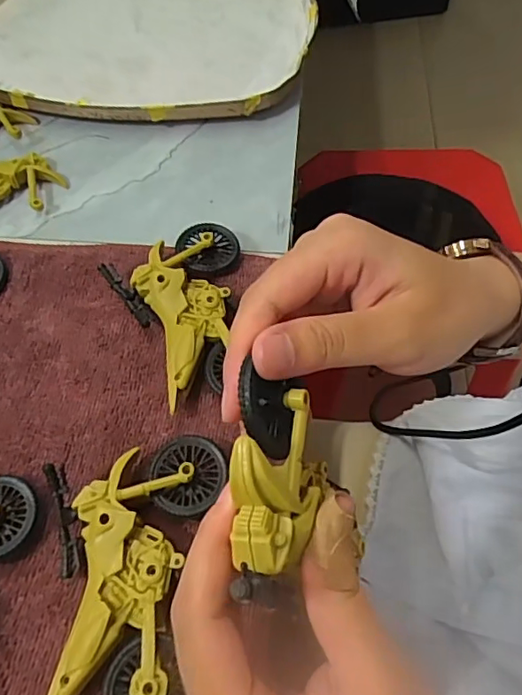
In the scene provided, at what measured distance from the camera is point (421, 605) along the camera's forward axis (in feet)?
1.29

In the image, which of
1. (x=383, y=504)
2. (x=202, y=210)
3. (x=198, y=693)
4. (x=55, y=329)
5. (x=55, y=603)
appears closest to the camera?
(x=198, y=693)

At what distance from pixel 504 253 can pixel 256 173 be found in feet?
0.66

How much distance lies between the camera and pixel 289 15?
465 mm

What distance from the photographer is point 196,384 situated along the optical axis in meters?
0.30

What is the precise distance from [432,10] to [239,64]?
1.62m

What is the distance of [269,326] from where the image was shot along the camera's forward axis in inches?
7.32

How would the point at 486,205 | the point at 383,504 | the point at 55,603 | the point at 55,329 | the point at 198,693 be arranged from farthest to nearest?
the point at 486,205, the point at 383,504, the point at 55,329, the point at 55,603, the point at 198,693

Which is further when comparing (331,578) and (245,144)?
(245,144)

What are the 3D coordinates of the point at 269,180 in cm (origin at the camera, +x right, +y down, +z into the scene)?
(0.6, -11.9, 38.4)

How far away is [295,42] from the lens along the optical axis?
0.45m

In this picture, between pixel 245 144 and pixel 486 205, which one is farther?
pixel 486 205

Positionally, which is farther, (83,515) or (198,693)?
(83,515)

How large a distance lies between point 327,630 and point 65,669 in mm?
117

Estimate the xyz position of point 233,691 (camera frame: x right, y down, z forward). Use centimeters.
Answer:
(-0.7, 9.2, 15.8)

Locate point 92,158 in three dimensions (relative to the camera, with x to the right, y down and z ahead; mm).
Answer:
(-122, -138, 396)

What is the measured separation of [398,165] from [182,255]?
0.60 meters

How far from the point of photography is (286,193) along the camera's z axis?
0.38 m

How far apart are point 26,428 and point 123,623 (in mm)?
111

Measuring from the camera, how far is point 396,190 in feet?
2.15

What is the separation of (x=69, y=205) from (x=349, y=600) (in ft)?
1.01

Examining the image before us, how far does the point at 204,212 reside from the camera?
1.210 ft

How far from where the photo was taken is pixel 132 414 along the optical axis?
11.66 inches
